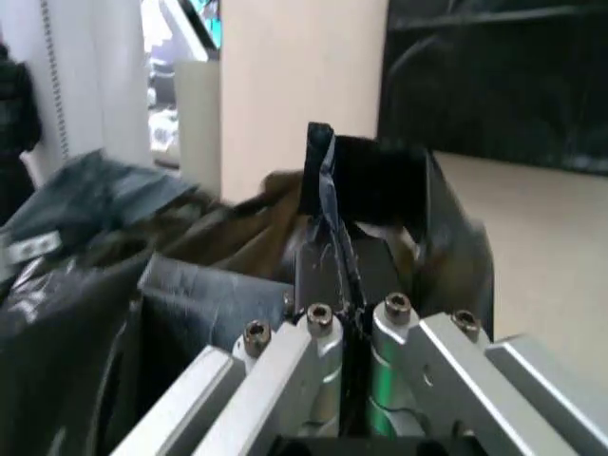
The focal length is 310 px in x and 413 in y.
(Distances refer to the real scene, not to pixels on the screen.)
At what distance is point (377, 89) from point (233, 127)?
0.344m

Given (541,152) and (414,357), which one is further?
(541,152)

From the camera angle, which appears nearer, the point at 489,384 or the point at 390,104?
the point at 489,384

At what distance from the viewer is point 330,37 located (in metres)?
0.509

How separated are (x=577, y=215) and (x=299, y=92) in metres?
0.424

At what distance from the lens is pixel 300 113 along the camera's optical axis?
0.573 metres

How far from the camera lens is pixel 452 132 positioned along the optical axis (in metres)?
0.388

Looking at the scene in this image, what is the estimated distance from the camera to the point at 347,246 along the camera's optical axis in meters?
0.122

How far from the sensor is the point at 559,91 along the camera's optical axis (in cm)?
32.1

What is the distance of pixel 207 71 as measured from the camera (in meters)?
0.993

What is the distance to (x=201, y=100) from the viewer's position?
1.020 m

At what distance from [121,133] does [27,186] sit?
31.3 cm

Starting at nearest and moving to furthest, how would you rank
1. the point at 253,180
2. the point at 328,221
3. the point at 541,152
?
the point at 328,221 → the point at 541,152 → the point at 253,180

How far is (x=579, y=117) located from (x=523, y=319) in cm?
19.9

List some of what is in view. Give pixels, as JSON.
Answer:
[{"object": "bag", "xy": [323, 180]}]

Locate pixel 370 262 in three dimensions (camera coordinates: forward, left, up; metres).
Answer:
(0.114, -0.025, -0.009)

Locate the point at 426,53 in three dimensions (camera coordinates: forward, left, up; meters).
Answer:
(0.396, -0.161, 0.169)

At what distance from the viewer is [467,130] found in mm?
377
